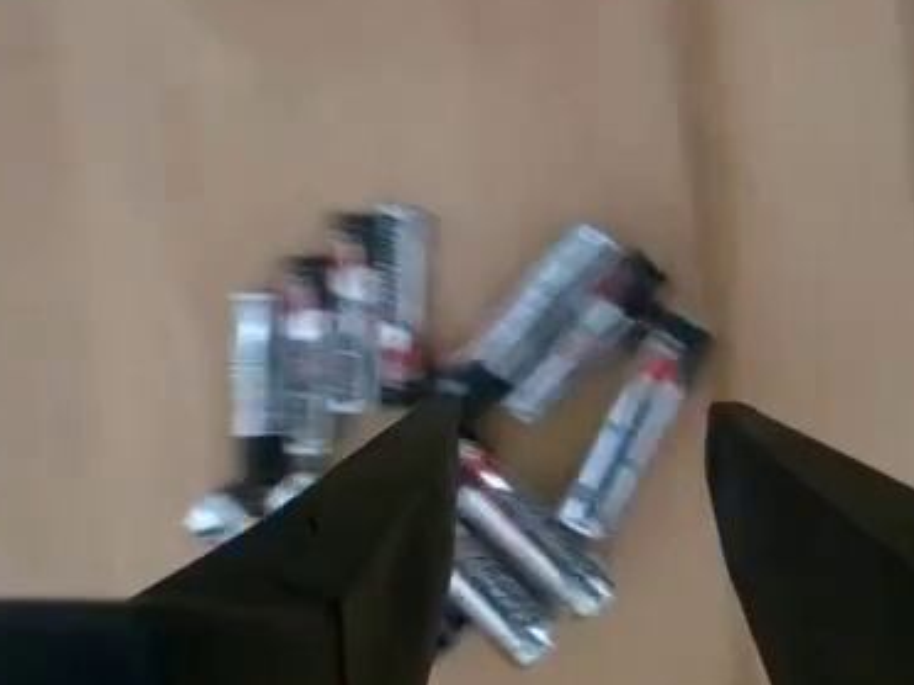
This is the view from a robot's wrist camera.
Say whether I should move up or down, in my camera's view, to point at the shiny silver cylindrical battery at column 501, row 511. Down
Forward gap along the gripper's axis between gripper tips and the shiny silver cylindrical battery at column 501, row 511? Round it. 4 centimetres
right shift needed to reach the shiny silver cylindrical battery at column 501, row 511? No
